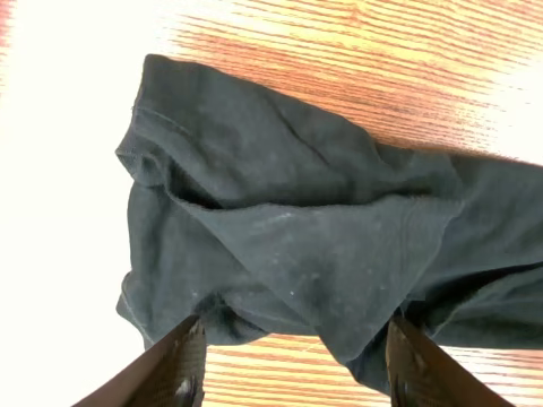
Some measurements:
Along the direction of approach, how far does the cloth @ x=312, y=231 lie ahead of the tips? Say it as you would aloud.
eighty-seven millimetres

